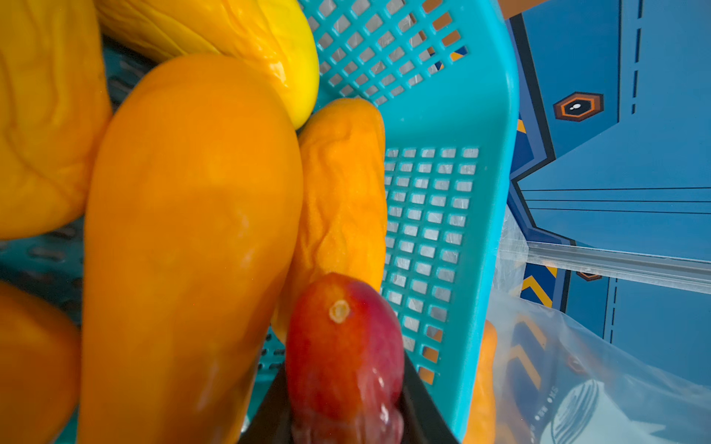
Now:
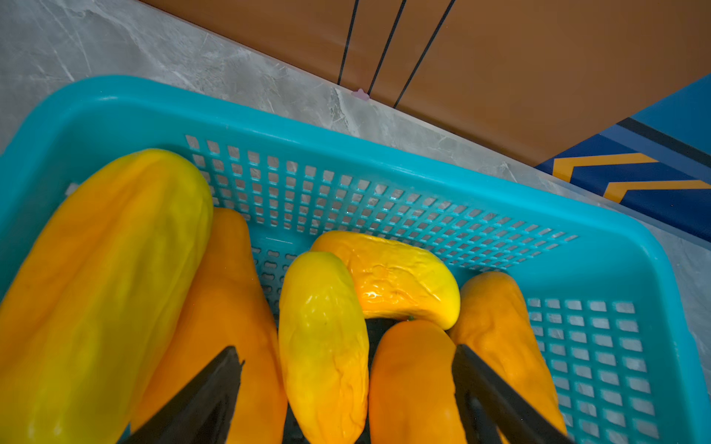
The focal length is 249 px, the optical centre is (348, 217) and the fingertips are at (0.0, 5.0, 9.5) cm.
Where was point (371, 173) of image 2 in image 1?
out of view
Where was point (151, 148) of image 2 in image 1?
out of view
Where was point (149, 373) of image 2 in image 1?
out of view
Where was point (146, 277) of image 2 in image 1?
out of view
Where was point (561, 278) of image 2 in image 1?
[425, 125]
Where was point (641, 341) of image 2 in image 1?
[473, 182]
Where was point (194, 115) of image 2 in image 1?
out of view
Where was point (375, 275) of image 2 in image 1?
out of view
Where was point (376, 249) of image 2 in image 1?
out of view
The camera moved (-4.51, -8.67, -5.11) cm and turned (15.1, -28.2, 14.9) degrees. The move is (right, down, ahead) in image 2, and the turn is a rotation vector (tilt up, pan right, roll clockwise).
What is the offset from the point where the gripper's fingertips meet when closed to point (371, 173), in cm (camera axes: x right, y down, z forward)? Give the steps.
Same point in image 1: out of view, so can't triangulate
Depth by eye ~ 13.7 cm
Right of the camera = (x - centre x) * depth / focal length = (371 - 348) * 13.7 / 249 = 1.3 cm
Down from the camera = (y - centre y) * depth / focal length = (173 - 217) * 13.7 / 249 = -2.4 cm
From the fingertips = (right, down, depth) - fingertips = (1.3, -2.4, 13.7) - (0.0, 5.0, 9.5) = (1.3, -7.4, 4.2) cm
Would closing now pinch that exact spot? no
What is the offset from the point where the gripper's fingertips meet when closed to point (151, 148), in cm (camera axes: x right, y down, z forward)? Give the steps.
Same point in image 1: out of view, so can't triangulate
Depth by eye ~ 12.3 cm
Right of the camera ~ -9.7 cm
Down from the camera ~ -3.2 cm
From the fingertips = (right, down, depth) - fingertips = (-9.7, -3.2, 12.3) - (0.0, 5.0, 9.5) = (-9.7, -8.2, 2.8) cm
Would closing now pinch that exact spot? no
